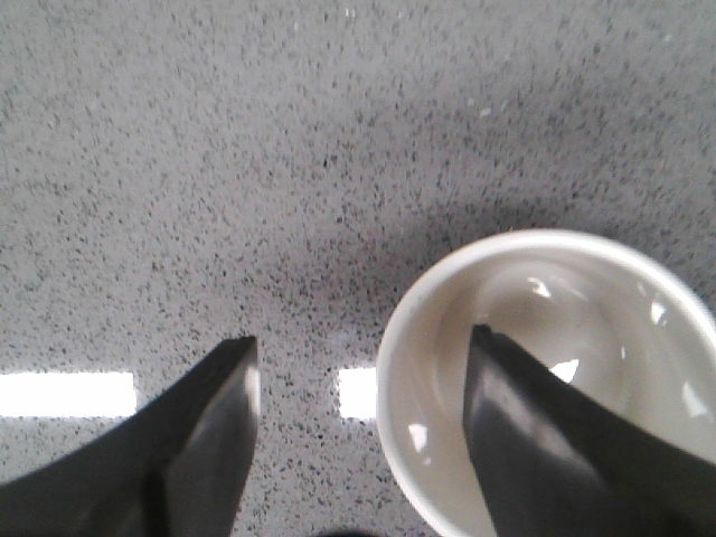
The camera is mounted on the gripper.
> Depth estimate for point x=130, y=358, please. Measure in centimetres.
27.6
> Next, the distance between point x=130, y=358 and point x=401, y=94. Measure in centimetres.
18.5
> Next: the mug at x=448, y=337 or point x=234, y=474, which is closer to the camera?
point x=234, y=474
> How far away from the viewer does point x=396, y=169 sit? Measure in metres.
0.252
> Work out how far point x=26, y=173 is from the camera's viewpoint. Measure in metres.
0.297
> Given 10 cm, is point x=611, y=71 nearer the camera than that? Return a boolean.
false
